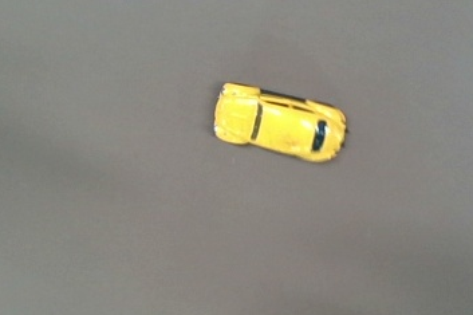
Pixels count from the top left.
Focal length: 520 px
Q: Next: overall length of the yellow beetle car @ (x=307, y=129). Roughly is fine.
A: About 11 cm
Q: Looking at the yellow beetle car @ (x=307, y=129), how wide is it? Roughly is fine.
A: About 5 cm
